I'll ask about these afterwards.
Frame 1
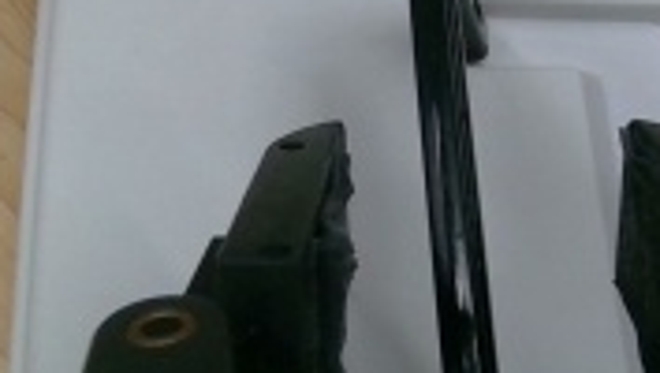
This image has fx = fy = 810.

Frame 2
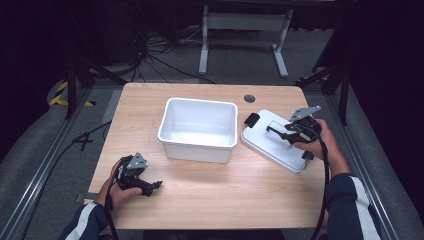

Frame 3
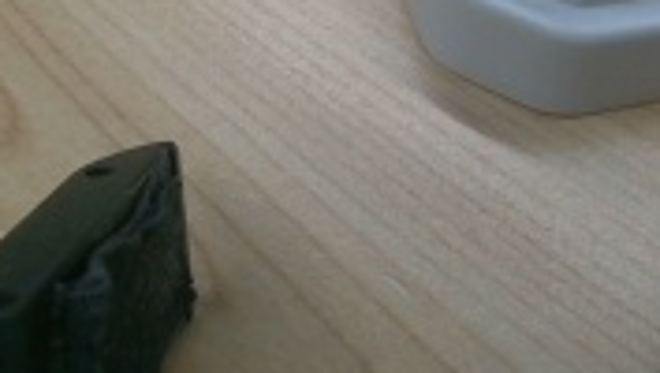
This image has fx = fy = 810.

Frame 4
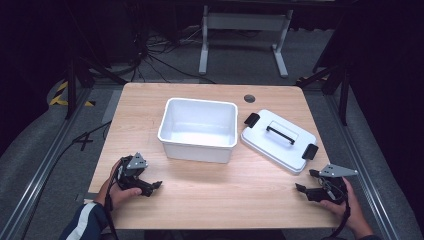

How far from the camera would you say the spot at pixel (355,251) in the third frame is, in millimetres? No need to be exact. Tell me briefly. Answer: Maybe 110 mm.
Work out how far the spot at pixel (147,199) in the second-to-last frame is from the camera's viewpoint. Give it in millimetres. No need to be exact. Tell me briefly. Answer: Estimated at 82 mm.
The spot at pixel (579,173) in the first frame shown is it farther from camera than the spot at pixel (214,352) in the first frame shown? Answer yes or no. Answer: yes
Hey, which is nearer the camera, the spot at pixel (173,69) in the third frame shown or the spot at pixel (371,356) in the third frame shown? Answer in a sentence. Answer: The spot at pixel (371,356) in the third frame shown is closer to the camera.
